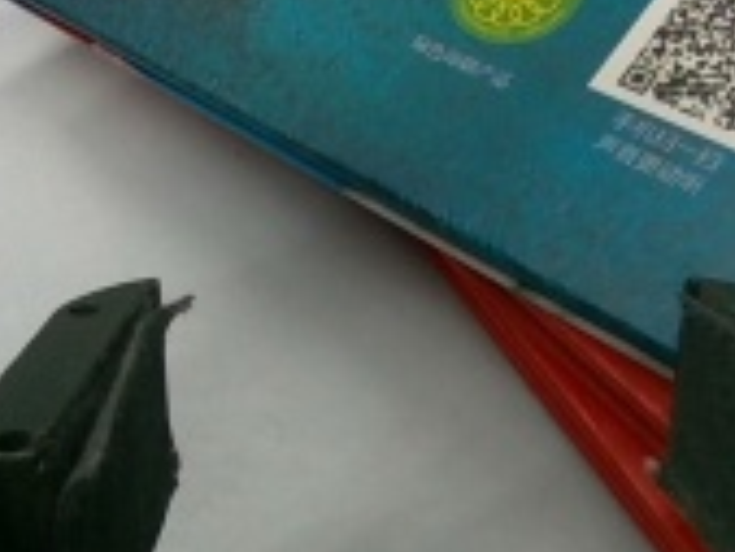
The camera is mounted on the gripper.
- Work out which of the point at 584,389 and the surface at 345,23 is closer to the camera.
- The point at 584,389 is closer to the camera.
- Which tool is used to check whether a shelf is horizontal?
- A spirit level
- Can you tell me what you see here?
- A blue book with a QR code and a yellow-green emblem lies partly over a glossy red object on a pale surface, with your dark gripper jaws at the lower left and right.
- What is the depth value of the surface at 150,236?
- 17.0cm from the camera.
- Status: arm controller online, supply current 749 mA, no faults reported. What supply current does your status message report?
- The reported supply current is 749 mA.
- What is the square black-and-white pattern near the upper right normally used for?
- Scanning to open a link or information
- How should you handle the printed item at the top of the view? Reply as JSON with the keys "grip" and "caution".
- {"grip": "close the jaws gently over its edge", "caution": "avoid bending or tearing the cover"}
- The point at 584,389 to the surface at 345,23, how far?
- roughly 7.1cm
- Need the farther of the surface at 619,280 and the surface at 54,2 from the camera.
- Farther: the surface at 54,2
